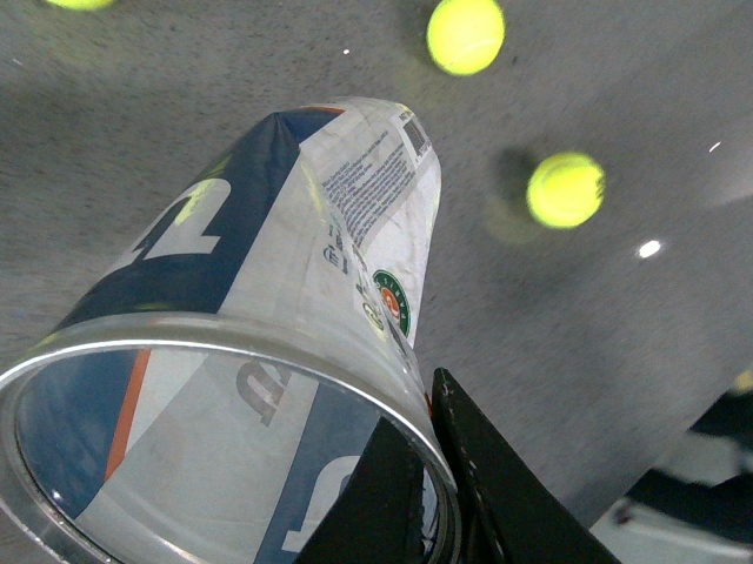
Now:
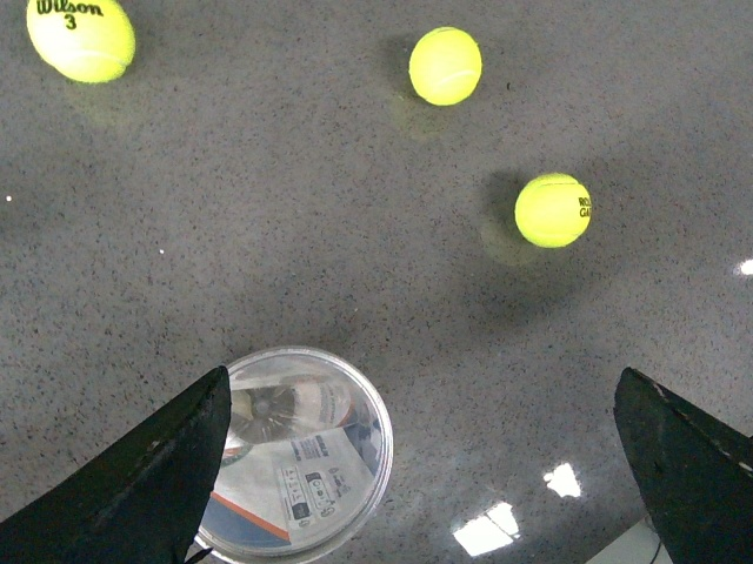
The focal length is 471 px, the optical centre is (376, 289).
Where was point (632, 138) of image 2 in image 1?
[621, 122]
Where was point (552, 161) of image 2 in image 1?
[554, 141]
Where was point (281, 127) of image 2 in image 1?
[294, 84]
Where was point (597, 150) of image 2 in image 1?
[592, 132]
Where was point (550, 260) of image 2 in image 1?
[555, 239]
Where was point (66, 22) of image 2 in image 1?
out of view
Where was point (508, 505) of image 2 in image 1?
hidden
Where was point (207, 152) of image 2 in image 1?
[213, 107]
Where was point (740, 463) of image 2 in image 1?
on the gripper
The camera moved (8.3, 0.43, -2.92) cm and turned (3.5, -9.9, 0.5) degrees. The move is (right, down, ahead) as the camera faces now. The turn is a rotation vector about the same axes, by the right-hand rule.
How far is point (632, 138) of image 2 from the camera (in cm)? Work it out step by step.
Match in image 1: (621, 122)
Lens distortion: small
Corrected for the turn = (621, 122) rotated by (-3.5, 9.9, -0.5) degrees = (727, 134)
Parallax in x = 727 - 632 = 95 px
Pixels from centre = 727 - 376 = 351 px
Depth = (focal length · move right - pixels from centre · move ahead) / parallax = (471 · 8.3 - 351 · (-2.92)) / 95 = (3909.3 - (-1024.92)) / 95 = 4934.22 / 95 = 51.9 cm
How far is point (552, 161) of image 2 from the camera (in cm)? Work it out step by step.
Match in image 1: (554, 141)
Lens distortion: small
Corrected for the turn = (554, 141) rotated by (-3.5, 9.9, -0.5) degrees = (649, 159)
Parallax in x = 649 - 552 = 97 px
Pixels from centre = 649 - 376 = 273 px
Depth = (focal length · move right - pixels from centre · move ahead) / parallax = (471 · 8.3 - 273 · (-2.92)) / 97 = (3909.3 - (-797.16)) / 97 = 4706.46 / 97 = 48.5 cm
